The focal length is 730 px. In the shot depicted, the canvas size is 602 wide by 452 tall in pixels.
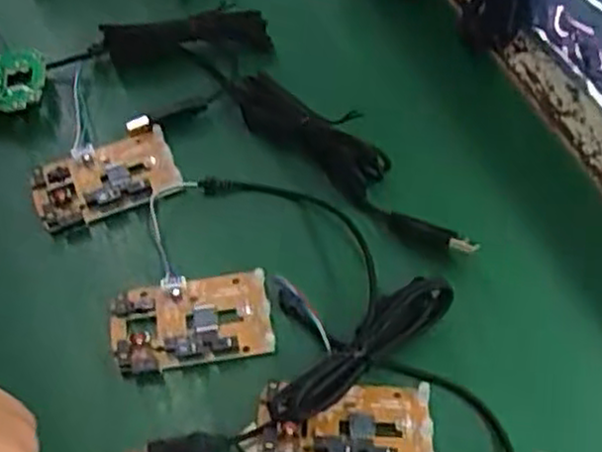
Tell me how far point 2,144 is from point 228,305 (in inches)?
7.36

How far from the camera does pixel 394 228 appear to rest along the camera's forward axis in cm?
39.7

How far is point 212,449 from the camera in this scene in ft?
1.09

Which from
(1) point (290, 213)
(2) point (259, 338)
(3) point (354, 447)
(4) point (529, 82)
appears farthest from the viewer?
(4) point (529, 82)

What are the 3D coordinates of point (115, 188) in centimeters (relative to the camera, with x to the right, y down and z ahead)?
(-10.5, -2.1, 41.3)

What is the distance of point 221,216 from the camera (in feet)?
1.36

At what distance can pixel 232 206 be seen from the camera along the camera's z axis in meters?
0.41

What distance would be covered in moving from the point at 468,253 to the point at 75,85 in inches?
10.00

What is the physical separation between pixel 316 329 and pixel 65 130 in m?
0.20

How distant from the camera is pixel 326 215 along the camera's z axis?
1.315 feet

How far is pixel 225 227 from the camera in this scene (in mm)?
413

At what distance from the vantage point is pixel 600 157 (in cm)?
42.7

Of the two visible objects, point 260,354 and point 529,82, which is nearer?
point 260,354

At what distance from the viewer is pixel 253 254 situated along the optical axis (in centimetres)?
41.2

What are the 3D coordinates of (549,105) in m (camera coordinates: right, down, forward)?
(0.147, -0.072, 0.444)

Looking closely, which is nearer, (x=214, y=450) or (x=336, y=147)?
(x=214, y=450)

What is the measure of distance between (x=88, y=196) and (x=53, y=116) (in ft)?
0.24

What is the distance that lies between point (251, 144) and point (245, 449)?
185 millimetres

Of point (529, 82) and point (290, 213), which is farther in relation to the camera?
point (529, 82)

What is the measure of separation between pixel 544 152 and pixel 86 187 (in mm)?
289

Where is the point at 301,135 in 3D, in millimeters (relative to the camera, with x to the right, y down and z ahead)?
(0, -52, 425)

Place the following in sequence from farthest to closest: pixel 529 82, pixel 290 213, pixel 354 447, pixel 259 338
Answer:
pixel 529 82 → pixel 290 213 → pixel 259 338 → pixel 354 447

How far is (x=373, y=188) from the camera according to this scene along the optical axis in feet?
1.37
